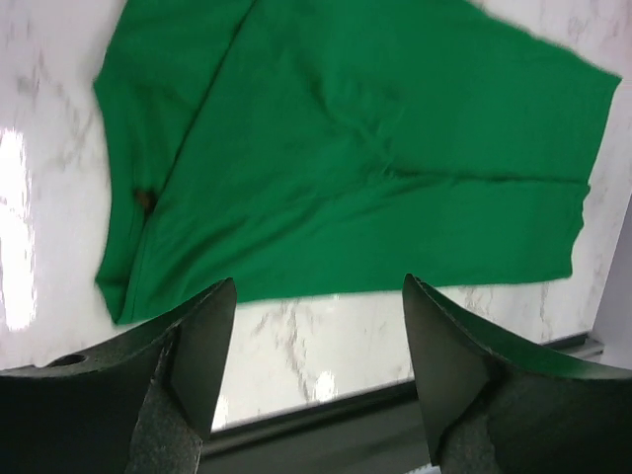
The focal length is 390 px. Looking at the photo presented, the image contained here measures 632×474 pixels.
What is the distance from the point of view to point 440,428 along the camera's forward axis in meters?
0.103

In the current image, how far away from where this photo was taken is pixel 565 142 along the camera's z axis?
1.670ft

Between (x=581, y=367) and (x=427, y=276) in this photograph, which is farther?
(x=427, y=276)

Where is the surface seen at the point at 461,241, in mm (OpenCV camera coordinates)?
(164, 3, 453)

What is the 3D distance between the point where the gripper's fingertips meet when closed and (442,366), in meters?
0.061

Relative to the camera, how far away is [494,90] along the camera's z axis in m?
0.419

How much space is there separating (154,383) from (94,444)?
0.68 inches

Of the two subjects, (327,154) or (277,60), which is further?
(327,154)

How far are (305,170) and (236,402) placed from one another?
0.223m

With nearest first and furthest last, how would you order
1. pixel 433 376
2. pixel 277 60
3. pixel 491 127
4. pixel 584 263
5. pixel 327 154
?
pixel 433 376 → pixel 277 60 → pixel 327 154 → pixel 491 127 → pixel 584 263

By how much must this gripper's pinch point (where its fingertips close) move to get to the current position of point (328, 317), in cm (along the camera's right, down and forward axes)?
(0.8, 6.0, 23.8)

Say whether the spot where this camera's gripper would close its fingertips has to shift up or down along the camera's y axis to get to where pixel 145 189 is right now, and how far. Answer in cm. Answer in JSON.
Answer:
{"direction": "up", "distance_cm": 5.4}

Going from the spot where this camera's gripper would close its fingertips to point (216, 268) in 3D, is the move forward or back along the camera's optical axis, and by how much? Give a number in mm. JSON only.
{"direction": "forward", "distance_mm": 163}

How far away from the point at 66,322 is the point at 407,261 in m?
0.312

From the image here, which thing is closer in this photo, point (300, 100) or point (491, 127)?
point (300, 100)

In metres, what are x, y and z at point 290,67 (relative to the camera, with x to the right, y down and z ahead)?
(-0.024, -0.132, 0.299)

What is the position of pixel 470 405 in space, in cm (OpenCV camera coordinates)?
(3.2, 3.6, 8.2)

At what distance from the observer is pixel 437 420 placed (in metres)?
0.106

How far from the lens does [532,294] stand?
566 mm

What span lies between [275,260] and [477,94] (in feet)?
0.911

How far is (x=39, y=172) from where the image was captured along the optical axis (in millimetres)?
244

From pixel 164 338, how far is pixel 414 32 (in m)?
0.357

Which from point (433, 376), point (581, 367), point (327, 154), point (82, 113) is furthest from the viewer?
point (327, 154)

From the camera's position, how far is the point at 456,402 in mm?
90

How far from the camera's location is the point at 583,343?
690 millimetres

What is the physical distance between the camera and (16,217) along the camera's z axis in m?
0.243

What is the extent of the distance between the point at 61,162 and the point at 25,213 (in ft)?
0.131
